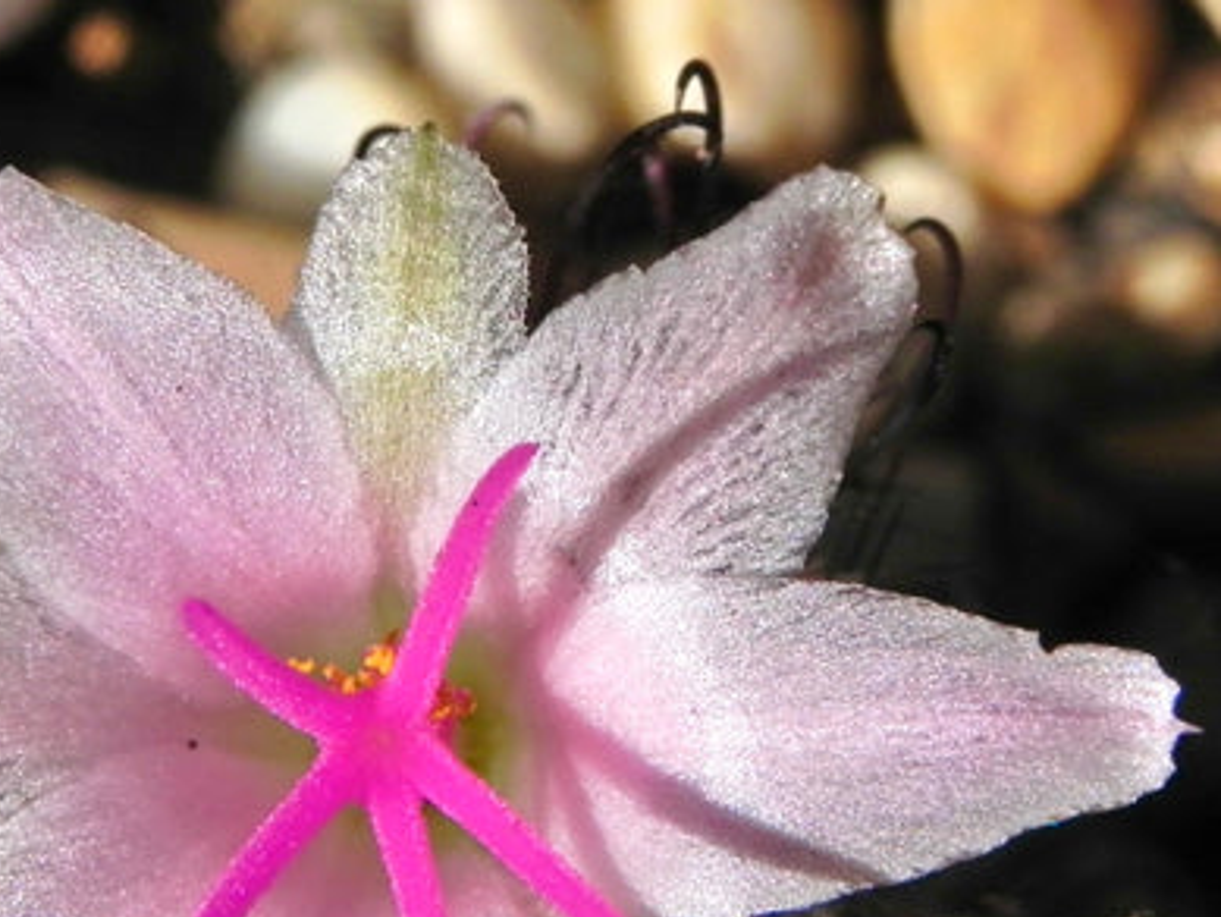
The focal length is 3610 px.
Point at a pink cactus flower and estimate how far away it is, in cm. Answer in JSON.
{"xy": [365, 745], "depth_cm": 5.8}
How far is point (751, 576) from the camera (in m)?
0.058
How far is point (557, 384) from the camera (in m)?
0.058
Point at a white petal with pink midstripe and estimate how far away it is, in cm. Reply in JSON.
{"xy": [827, 739], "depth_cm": 5.7}
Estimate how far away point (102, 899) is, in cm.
5.9
